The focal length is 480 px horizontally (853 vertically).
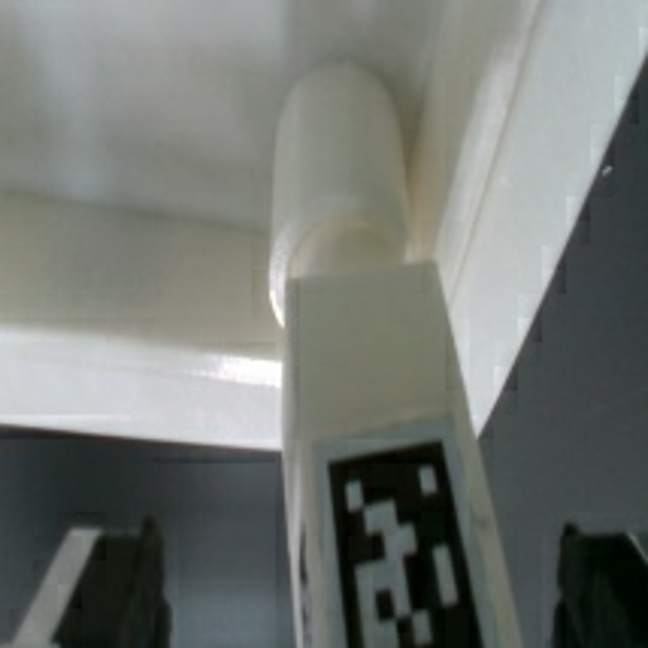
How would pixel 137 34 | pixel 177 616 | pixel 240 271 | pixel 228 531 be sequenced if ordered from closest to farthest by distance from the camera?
1. pixel 137 34
2. pixel 240 271
3. pixel 228 531
4. pixel 177 616

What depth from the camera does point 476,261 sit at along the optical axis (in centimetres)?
10.3

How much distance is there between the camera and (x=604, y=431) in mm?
194

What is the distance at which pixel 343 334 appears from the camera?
3.33 inches

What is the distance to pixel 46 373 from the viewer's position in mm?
123

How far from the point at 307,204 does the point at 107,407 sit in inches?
2.75

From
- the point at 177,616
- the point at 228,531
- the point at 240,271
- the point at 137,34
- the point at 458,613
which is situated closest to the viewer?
the point at 458,613

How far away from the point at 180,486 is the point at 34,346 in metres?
0.103

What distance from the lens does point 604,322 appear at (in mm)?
161

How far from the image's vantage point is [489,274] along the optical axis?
10.5cm

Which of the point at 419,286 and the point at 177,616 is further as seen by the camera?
the point at 177,616

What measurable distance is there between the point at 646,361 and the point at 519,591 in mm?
128

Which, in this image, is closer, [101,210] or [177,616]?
[101,210]

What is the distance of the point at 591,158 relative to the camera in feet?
0.294

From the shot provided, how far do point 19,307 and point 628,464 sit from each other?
22.7 cm

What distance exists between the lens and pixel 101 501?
0.219 m

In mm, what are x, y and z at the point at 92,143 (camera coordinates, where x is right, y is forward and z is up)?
(-58, 120, 25)

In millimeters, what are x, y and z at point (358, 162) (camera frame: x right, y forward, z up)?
(7, 97, 19)

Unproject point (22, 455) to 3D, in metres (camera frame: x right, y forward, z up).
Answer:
(-0.124, 0.200, -0.031)

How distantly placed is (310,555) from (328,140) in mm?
49

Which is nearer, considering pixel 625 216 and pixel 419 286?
pixel 419 286

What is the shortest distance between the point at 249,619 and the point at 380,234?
0.230 metres

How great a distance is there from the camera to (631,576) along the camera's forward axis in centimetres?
7.2
